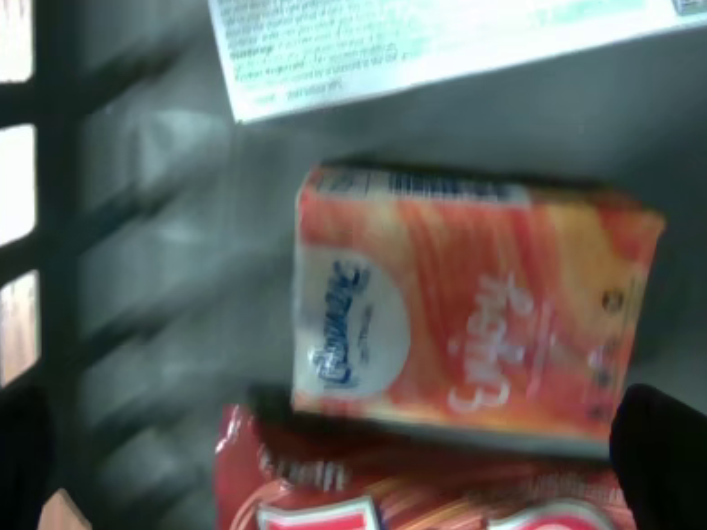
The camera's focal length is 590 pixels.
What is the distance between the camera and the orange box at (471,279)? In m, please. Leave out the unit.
0.123
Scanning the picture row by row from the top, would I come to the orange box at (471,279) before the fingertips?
yes
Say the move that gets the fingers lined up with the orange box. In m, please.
0.031 right, then 0.005 up
